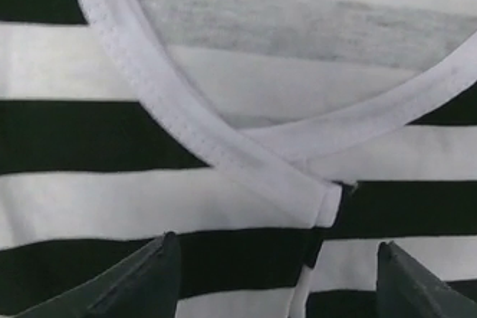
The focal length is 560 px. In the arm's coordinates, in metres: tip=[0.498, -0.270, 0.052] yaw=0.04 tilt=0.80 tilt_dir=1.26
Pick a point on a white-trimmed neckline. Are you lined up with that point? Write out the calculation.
White-trimmed neckline: at (201, 134)
Spot straight below the gripper: (247, 228)
Error right in the picture ~ -0.015 m
Error up in the picture ~ 0.030 m
Picture right, in the arm's axes = (cos(yaw), sin(yaw)) = (cos(0.04), sin(0.04)) = (0.999, 0.040)
Picture up, in the arm's axes = (-sin(yaw), cos(yaw)) = (-0.040, 0.999)
Move = error right * picture right + error up * picture up = -0.015 * (0.999, 0.040) + 0.030 * (-0.040, 0.999) = (-0.016, 0.029) m
New position = tip + move = (0.498, -0.270) + (-0.016, 0.029) = (0.482, -0.241) m
Length of the move = sqrt((-0.016)**2 + 0.029**2) = 0.033 m
Lined up (within 0.02 m)? 0.033 >= 0.02, so no
